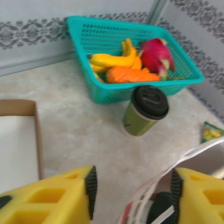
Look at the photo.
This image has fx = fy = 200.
(1) Should the hand be moved left or right to match up with the flat cardboard box near (x=4, y=142)?
A. right
B. left
Solution: B. left
(2) How far away does the flat cardboard box near (x=4, y=142) sit from the point where this was shot?
A. 35.7 centimeters
B. 74.4 centimeters
Solution: A. 35.7 centimeters
